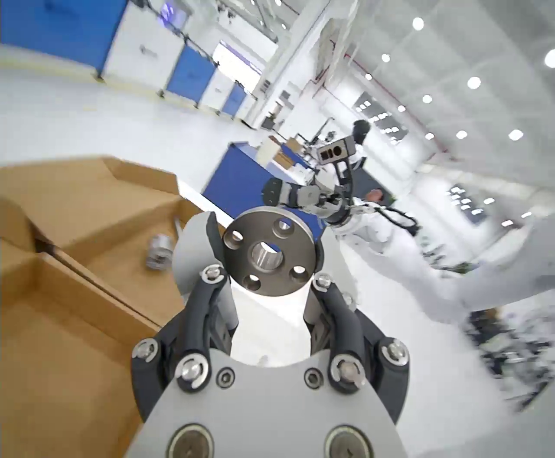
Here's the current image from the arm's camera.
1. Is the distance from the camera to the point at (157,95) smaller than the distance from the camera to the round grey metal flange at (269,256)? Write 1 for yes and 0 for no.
0
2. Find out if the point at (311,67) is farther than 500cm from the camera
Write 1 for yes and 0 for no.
1
